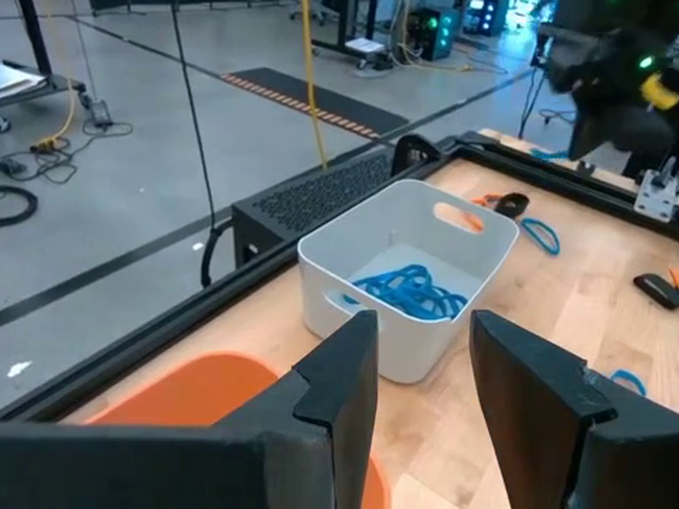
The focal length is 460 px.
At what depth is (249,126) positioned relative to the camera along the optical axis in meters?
2.920

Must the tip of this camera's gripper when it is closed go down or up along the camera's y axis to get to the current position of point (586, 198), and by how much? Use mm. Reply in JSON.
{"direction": "up", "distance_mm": 105}

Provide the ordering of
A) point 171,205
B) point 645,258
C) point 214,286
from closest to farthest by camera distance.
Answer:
1. point 214,286
2. point 645,258
3. point 171,205

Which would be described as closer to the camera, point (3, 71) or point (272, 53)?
point (3, 71)

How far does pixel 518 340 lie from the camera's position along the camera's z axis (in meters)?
0.084

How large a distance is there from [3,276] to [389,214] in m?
1.705

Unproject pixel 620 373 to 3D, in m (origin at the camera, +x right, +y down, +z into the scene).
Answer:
(0.259, 0.110, 0.396)

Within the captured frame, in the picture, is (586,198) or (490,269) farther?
(586,198)

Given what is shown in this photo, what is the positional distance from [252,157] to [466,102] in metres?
2.099

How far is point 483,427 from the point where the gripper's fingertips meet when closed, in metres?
0.277

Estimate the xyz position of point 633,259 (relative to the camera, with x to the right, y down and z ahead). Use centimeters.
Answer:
(37.8, 0.6, 55.4)

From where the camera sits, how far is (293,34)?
4.884m

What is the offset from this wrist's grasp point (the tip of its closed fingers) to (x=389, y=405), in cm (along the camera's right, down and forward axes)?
(1.9, 9.8, 24.8)

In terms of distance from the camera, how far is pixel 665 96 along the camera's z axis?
439 mm

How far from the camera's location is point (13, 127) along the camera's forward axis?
2590mm

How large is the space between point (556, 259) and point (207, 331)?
40.6 cm

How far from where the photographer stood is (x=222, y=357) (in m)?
0.281

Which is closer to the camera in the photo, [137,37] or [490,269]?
[490,269]

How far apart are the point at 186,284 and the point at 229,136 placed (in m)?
1.327

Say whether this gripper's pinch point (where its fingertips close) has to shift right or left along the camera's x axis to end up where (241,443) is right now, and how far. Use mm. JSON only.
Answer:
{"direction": "left", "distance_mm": 28}

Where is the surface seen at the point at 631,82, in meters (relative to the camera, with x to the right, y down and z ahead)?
(0.297, -0.175, 0.439)

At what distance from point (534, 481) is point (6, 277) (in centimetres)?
199.5

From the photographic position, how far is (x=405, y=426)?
341 mm

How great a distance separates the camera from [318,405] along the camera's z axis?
6.4cm

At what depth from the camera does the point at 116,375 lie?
1.167ft

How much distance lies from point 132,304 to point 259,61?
2961 mm

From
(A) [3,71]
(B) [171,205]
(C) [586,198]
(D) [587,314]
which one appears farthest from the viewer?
(A) [3,71]
